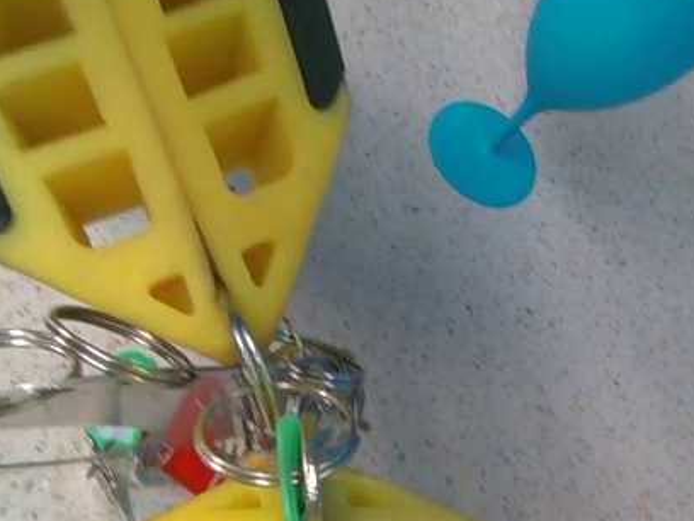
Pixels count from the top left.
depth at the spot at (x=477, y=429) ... 336 mm.
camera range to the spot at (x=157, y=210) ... 82 mm.
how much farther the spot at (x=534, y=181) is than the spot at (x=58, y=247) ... 343 mm.
